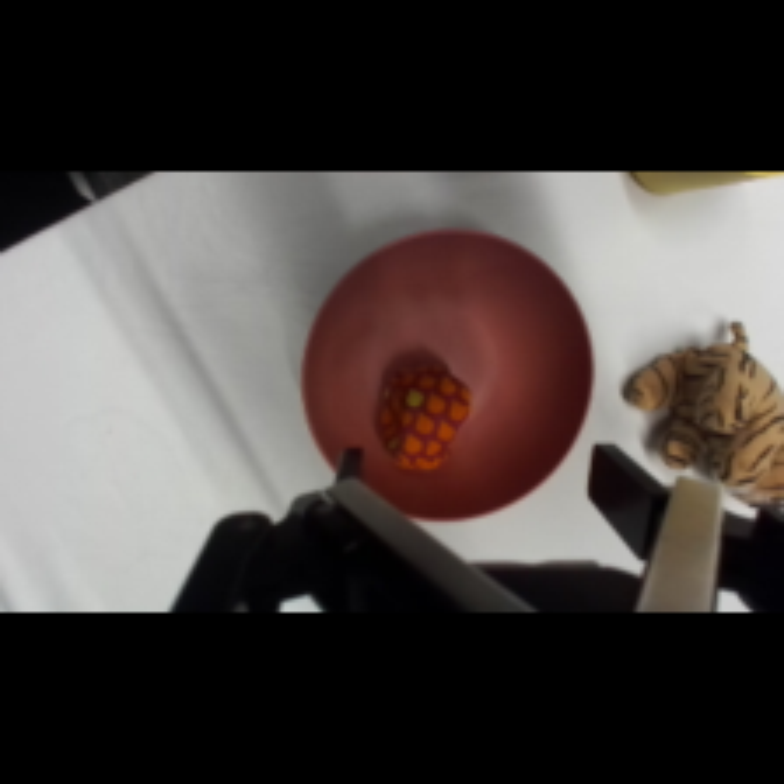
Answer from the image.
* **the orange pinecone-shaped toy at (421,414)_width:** 5 centimeters
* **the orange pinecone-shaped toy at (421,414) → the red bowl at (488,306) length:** 9 centimeters
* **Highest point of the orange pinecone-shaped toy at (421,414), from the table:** 5 centimeters
